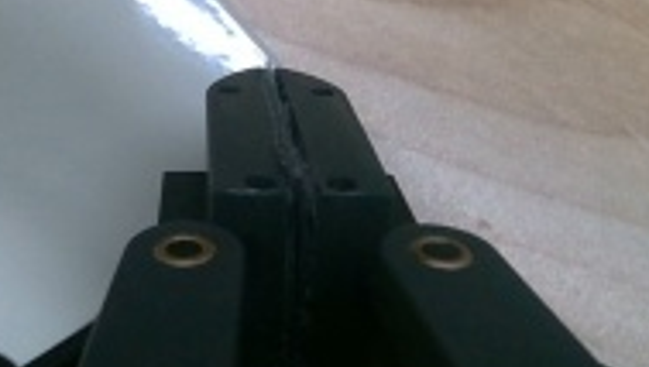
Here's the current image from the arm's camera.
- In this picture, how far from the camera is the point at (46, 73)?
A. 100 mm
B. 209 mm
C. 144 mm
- A. 100 mm
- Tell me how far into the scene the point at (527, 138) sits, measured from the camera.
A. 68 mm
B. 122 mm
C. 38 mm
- B. 122 mm
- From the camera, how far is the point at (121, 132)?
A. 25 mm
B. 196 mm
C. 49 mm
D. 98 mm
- D. 98 mm
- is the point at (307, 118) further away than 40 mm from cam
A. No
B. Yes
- B. Yes
